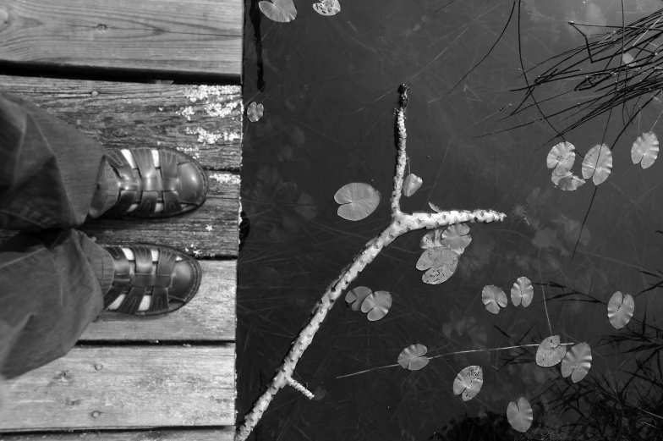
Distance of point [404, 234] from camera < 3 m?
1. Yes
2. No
1
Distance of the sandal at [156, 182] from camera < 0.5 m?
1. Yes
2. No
2
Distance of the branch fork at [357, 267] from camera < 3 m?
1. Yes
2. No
1
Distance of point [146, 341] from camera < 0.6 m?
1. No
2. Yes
1
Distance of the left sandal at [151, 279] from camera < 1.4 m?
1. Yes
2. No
1
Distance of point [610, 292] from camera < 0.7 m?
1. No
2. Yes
1
